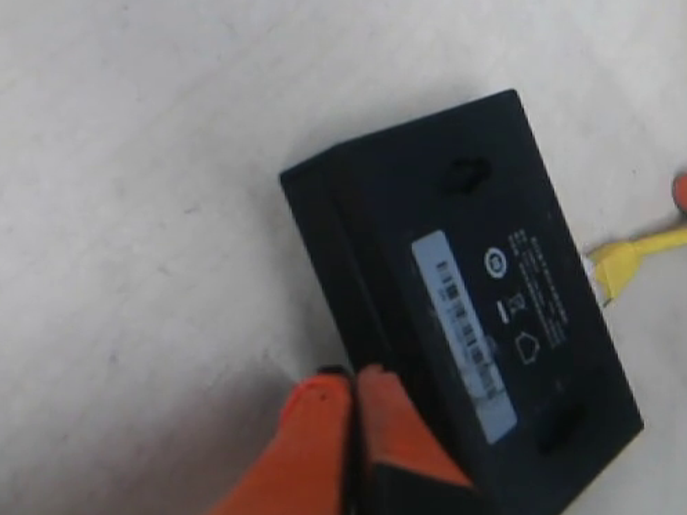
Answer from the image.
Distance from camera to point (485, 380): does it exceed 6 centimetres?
Yep.
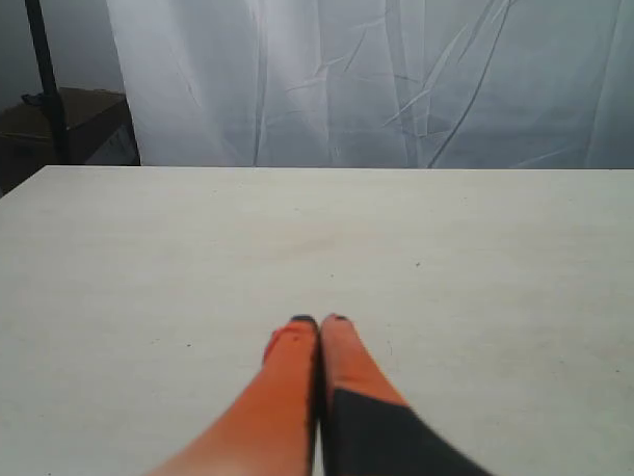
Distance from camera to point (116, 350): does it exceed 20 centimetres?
Yep.
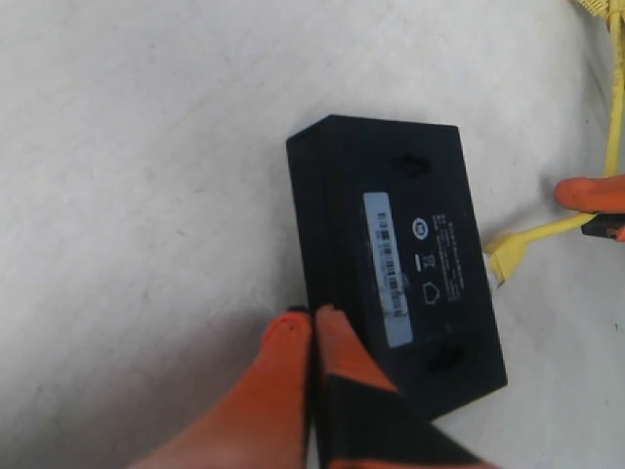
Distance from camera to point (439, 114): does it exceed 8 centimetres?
Yep.
